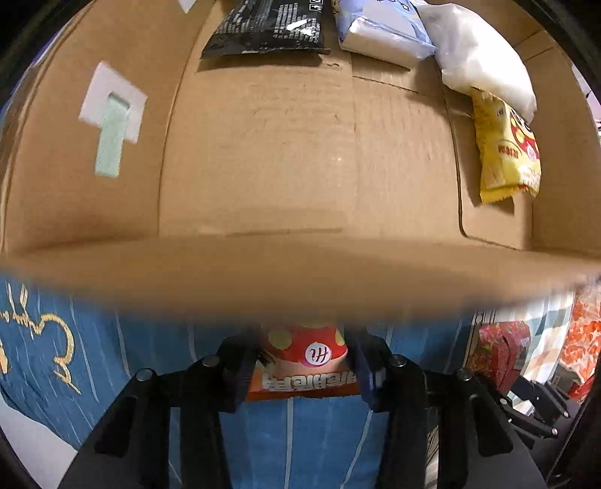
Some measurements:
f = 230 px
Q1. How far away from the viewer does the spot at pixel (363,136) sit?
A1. 12.4 cm

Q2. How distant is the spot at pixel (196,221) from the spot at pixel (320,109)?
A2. 9.9 cm

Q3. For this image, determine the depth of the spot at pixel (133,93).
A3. 6.9 cm

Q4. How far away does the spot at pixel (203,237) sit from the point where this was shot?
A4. 11.5 cm

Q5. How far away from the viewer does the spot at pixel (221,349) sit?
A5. 8.4 cm

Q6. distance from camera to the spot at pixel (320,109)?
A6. 12.0 cm

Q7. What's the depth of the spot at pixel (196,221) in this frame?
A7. 12.0 cm

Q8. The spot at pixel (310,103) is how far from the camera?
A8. 11.9 cm

